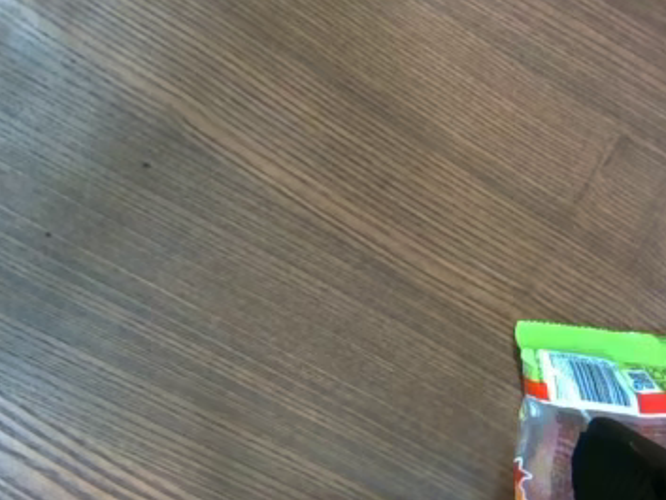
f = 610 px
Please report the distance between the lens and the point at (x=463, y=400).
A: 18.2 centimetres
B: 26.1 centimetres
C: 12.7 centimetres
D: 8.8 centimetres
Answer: B
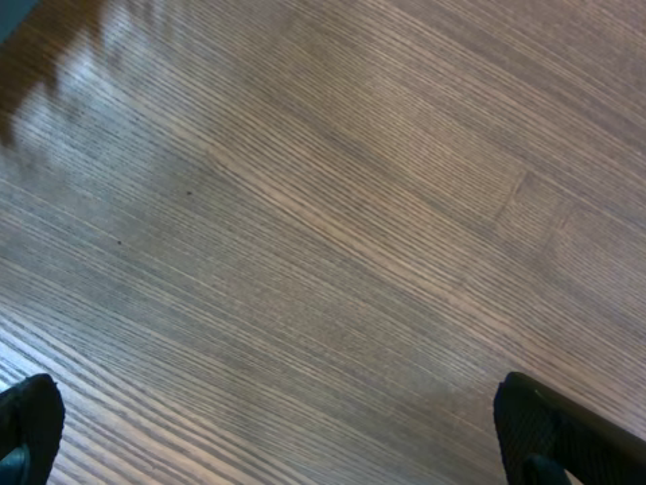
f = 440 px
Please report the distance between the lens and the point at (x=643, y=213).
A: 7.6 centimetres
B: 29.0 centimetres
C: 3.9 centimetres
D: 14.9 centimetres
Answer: B
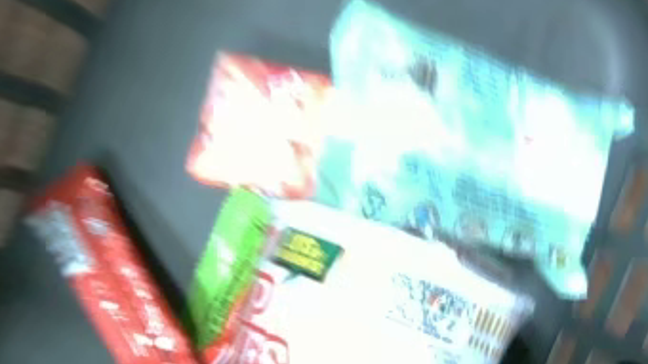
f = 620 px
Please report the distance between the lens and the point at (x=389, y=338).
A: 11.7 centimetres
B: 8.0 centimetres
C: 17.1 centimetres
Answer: C
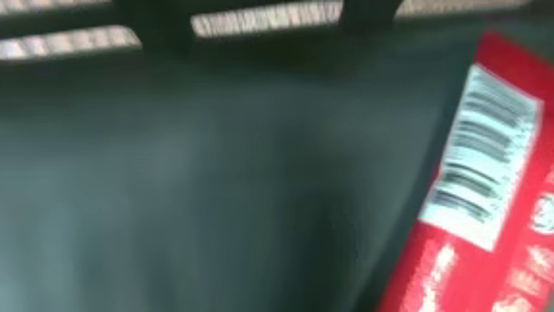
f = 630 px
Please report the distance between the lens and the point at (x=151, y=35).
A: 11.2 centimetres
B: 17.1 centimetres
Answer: A
